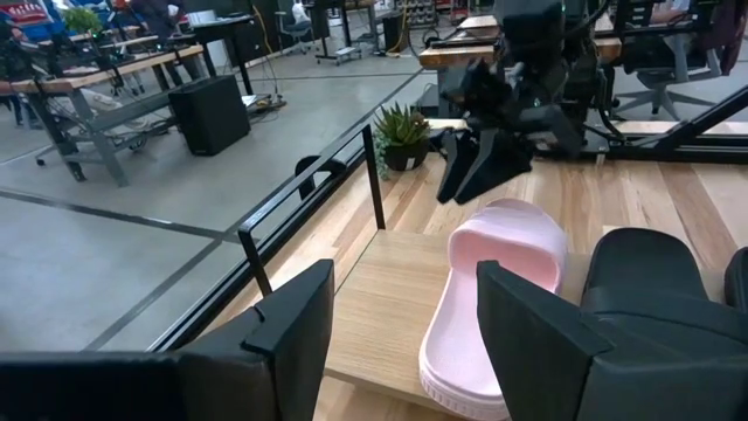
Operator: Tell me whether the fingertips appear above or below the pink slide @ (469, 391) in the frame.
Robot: above
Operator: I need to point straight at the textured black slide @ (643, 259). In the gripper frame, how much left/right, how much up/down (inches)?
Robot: right: 8.6 inches; down: 3.6 inches
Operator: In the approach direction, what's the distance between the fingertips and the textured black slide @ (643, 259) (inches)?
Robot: 7.6 inches
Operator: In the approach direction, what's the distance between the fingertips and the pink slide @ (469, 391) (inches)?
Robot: 3.7 inches
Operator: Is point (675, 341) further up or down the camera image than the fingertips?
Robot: down
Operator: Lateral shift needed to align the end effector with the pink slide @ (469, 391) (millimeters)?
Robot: right: 50 millimeters
